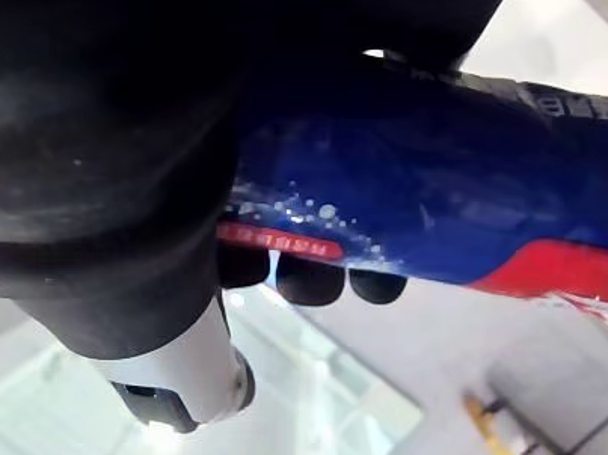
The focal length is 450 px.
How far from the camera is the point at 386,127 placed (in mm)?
92

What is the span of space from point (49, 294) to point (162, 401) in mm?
40

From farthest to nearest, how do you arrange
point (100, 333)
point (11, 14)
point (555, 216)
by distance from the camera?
point (555, 216)
point (100, 333)
point (11, 14)

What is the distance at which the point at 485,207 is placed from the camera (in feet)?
0.299

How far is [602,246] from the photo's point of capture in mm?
93

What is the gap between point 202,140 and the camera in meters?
0.064

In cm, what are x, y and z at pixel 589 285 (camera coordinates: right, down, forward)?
(6.0, 1.2, 9.5)

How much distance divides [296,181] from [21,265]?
49 millimetres

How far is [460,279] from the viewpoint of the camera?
99 mm

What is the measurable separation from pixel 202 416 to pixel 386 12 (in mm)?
91

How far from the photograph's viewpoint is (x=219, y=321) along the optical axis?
0.086 meters

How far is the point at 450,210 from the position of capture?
0.091 meters

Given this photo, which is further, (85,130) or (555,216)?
(555,216)

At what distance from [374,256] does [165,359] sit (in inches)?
1.80

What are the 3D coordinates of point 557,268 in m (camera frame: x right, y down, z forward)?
(0.053, 0.009, 0.095)

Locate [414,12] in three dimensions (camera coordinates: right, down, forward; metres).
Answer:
(0.021, -0.041, 0.088)

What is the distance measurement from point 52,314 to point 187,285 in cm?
1.9

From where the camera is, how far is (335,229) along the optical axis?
0.092 meters

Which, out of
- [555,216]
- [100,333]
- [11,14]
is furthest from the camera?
[555,216]

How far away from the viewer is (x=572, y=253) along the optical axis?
0.093 m

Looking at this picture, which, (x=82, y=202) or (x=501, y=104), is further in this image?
(x=501, y=104)

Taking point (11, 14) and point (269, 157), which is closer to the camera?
point (11, 14)

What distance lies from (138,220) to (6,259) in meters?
0.016
